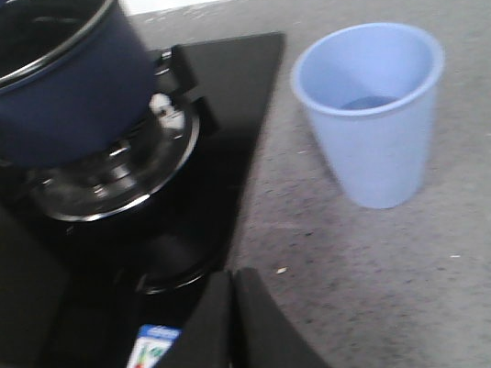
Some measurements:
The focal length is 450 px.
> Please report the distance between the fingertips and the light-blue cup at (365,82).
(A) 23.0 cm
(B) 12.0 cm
A
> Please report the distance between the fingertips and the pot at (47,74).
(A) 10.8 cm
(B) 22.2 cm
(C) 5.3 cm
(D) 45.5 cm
B
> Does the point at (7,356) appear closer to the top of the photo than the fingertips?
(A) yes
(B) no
B
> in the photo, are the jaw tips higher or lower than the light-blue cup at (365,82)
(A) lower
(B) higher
A
